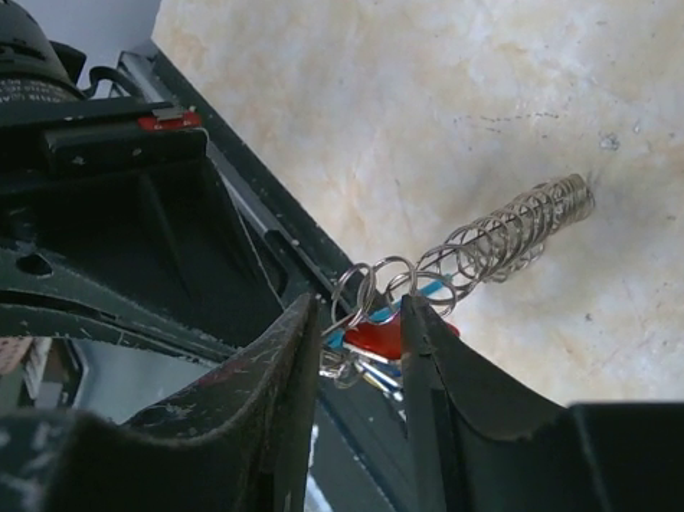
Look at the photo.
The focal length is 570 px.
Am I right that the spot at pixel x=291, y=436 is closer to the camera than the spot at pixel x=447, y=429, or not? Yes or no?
no
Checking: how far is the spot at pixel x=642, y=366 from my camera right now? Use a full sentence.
The distance between the lens and the spot at pixel x=642, y=366 is 267 millimeters.
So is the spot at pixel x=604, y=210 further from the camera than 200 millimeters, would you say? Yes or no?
yes
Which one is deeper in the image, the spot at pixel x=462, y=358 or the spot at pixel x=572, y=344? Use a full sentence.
From the camera's viewpoint, the farther of the spot at pixel x=572, y=344 and the spot at pixel x=462, y=358 is the spot at pixel x=572, y=344.
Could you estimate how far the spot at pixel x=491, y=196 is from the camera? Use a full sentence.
Measured from the camera, the spot at pixel x=491, y=196 is 324 millimeters away.
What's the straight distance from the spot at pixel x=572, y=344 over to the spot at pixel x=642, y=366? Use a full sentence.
In the real scene, the spot at pixel x=572, y=344 and the spot at pixel x=642, y=366 are separated by 36 millimeters, point to point.
